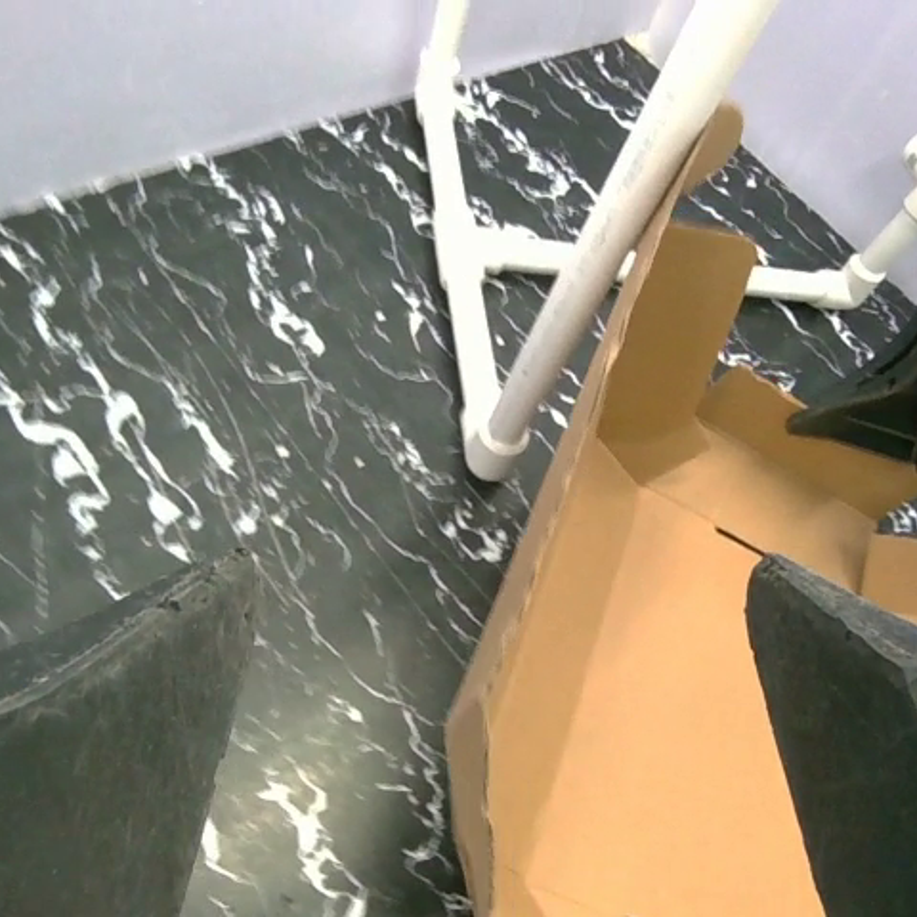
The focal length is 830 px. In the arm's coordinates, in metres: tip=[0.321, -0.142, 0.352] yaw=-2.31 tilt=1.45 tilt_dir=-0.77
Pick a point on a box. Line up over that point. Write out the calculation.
Box: at (625, 820)
Where the gripper would land: (322, 841)
Gap right in the picture ≈ 0.165 m
Gap up in the picture ≈ 0.016 m
Picture right, in the arm's axes = (cos(yaw), sin(yaw)) = (cos(-2.31), sin(-2.31)) = (-0.674, -0.739)
Picture up, in the arm's axes = (-sin(yaw), cos(yaw)) = (0.739, -0.674)
Move = gap right * picture right + gap up * picture up = 0.165 * (-0.674, -0.739) + 0.016 * (0.739, -0.674) = (-0.099, -0.133) m
Goal = tip + move = (0.321, -0.142) + (-0.099, -0.133) = (0.222, -0.275) m
Distance to move = sqrt((-0.099)^2 + (-0.133)^2) = 0.166 m
Lined up already (within 0.02 m)? 0.166 >= 0.02, so no
